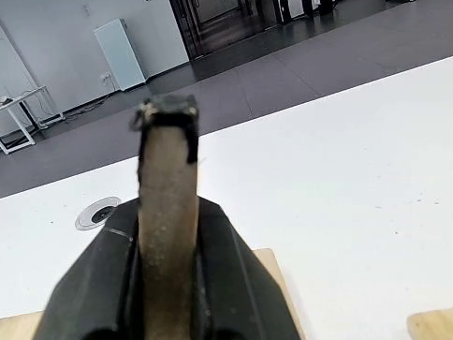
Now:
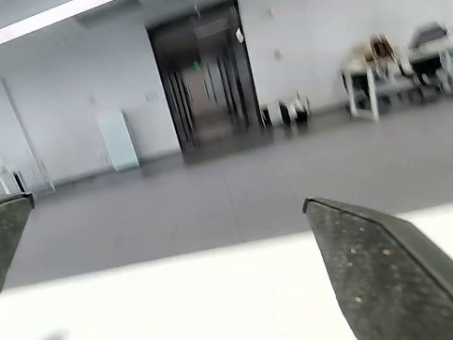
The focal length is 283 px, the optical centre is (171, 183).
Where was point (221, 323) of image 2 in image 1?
[268, 161]
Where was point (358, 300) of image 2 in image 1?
on the gripper
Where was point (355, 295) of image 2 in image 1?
on the gripper
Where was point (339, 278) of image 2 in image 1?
on the gripper
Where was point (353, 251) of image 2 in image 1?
on the gripper
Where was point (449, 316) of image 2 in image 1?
on the gripper
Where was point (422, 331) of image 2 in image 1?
on the gripper
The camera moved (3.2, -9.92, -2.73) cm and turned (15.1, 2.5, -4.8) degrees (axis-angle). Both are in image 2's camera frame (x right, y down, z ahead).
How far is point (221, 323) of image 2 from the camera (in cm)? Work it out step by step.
Same point in image 1: (268, 161)
Lens distortion: small
Corrected for the turn = (268, 161) rotated by (-15.1, -2.5, 4.8) degrees = (254, 244)
Parallax in y = 244 − 323 = -79 px
Pixels from centre = 244 − 183 = 61 px
Depth = (focal length × move down − pixels from centre × move ahead) ÷ parallax = (283 × (-9.92) − 61 × (-2.73)) ÷ (-79) = (-2807.36 − (-166.53)) ÷ (-79) = -2640.83 ÷ (-79) = 33.4 cm
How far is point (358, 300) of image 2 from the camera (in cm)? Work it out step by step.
Same point in image 1: it moves with the camera, so can't triangulate
Depth ≈ 7.0 cm
